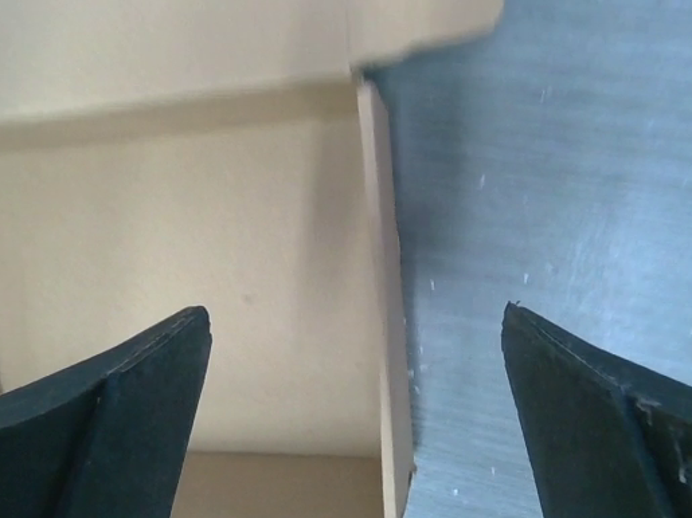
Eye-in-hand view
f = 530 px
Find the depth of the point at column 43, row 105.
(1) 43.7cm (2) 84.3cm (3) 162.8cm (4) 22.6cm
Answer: 4
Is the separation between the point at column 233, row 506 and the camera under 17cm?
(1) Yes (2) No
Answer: 2
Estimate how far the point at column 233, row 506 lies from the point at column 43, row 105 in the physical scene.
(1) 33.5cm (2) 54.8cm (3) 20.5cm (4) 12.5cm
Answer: 3
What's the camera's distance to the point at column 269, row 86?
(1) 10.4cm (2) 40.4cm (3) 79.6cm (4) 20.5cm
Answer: 4
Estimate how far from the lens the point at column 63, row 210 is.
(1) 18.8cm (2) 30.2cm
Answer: 2
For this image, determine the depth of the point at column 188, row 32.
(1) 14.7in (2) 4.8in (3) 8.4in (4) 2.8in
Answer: 3
